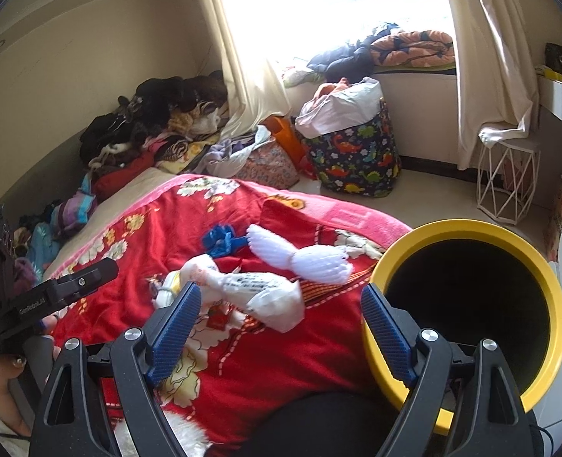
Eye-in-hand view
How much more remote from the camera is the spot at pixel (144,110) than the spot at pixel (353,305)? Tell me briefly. Roughly 44.8 inches.
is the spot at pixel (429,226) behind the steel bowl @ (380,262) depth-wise I can't see the steel bowl here.
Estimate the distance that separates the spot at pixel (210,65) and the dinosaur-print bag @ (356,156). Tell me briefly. Roughly 71.4 inches in a straight line.
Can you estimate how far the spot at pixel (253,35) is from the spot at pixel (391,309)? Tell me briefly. Close to 77.2 inches.
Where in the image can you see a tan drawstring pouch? There isn't a tan drawstring pouch in this view.
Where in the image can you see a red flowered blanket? (160,237)
